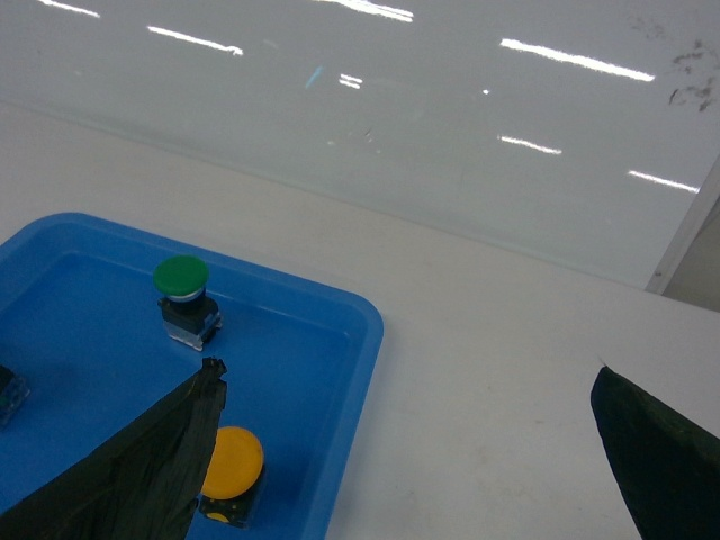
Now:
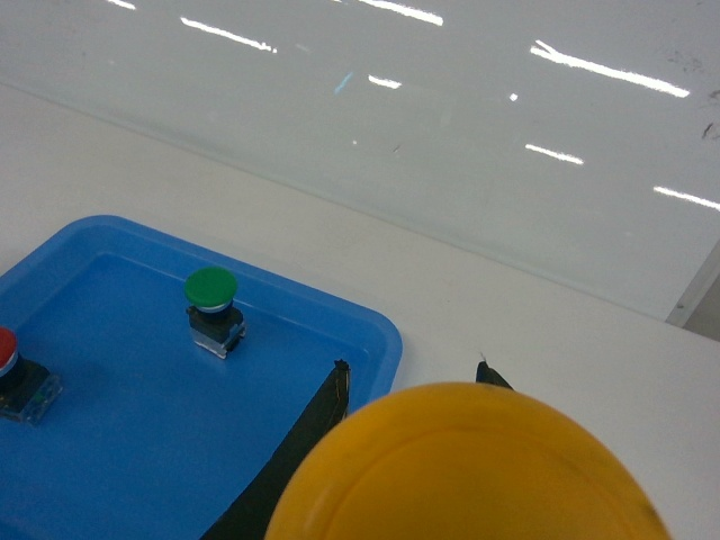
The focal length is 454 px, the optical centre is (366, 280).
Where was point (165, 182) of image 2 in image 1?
[132, 179]
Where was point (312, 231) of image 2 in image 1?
[286, 220]
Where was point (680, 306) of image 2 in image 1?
[658, 273]
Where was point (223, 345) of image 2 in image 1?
[198, 337]
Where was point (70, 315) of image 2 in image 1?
[35, 316]
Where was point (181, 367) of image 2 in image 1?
[156, 362]
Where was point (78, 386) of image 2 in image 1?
[46, 387]
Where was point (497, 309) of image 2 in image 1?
[478, 287]
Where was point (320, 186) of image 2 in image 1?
[292, 175]
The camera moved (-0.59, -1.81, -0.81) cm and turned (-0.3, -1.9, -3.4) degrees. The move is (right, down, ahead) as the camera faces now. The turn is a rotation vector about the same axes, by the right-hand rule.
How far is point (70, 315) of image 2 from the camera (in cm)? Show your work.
Match in image 1: (35, 316)
Lens distortion: small
Corrected for the turn = (35, 316) rotated by (0.3, 1.9, 3.4) degrees = (56, 294)
Shift in y = 294 - 315 = -21 px
Pixels from centre = 294 - 280 = 14 px
Depth = (focal length * move down - pixels from centre * move ahead) / shift = (454 * (-1.81) - 14 * (-0.81)) / (-21) = (-821.74 - (-11.34)) / (-21) = -810.4 / (-21) = 38.6 cm
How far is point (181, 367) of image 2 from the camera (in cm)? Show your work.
Match in image 1: (156, 362)
Lens distortion: small
Corrected for the turn = (156, 362) rotated by (0.3, 1.9, 3.4) degrees = (170, 346)
Shift in y = 346 - 367 = -21 px
Pixels from centre = 346 - 280 = 66 px
Depth = (focal length * move down - pixels from centre * move ahead) / shift = (454 * (-1.81) - 66 * (-0.81)) / (-21) = (-821.74 - (-53.46)) / (-21) = -768.28 / (-21) = 36.6 cm
